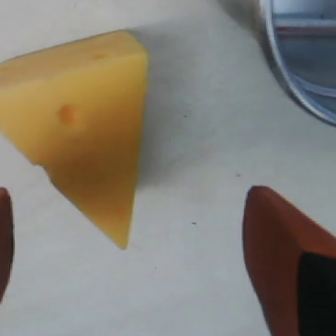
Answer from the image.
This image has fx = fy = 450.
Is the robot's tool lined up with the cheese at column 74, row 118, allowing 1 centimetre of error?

no

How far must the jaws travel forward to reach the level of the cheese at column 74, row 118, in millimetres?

17 millimetres

